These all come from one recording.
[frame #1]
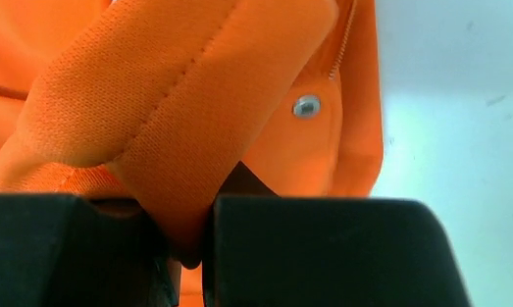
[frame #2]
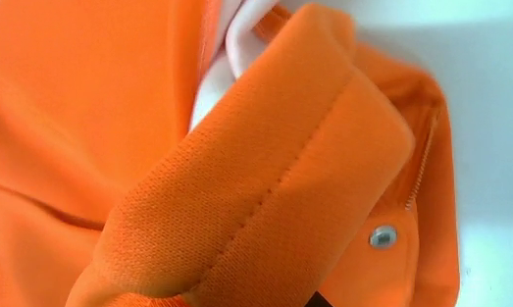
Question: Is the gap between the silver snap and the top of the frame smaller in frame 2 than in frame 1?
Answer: No.

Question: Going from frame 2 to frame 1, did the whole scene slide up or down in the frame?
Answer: Up.

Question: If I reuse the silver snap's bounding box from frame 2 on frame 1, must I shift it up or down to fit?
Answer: Up.

